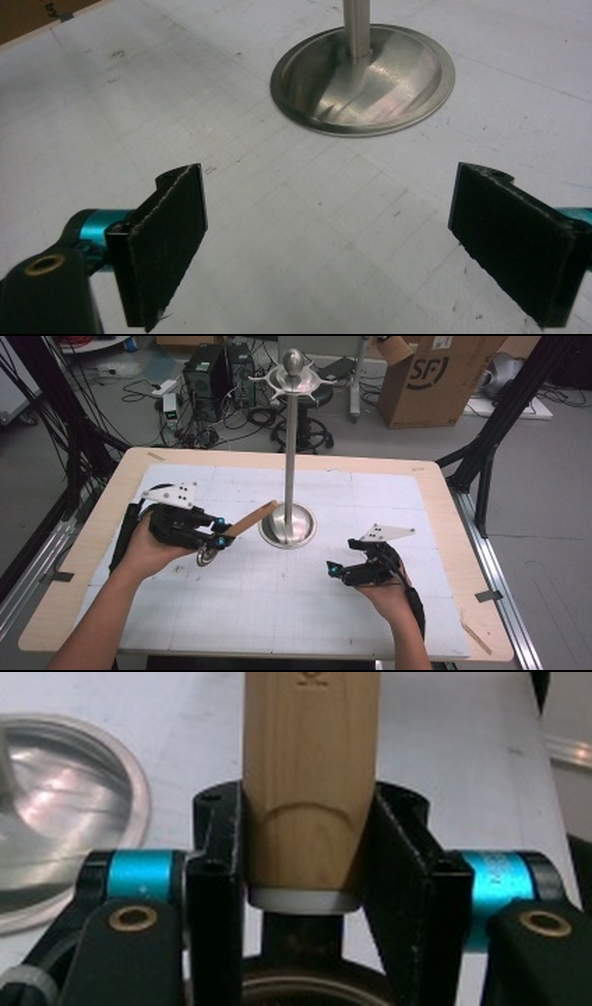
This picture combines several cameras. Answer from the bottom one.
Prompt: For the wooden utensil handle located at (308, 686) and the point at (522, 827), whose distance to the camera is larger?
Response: The point at (522, 827).

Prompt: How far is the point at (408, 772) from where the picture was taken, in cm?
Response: 35.8 centimetres.

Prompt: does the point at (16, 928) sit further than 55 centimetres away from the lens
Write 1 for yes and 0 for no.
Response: 0

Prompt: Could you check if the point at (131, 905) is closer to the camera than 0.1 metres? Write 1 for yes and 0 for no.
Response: 1

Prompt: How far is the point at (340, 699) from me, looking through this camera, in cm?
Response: 8.5 centimetres.

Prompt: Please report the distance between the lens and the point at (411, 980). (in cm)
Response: 7.7 centimetres.

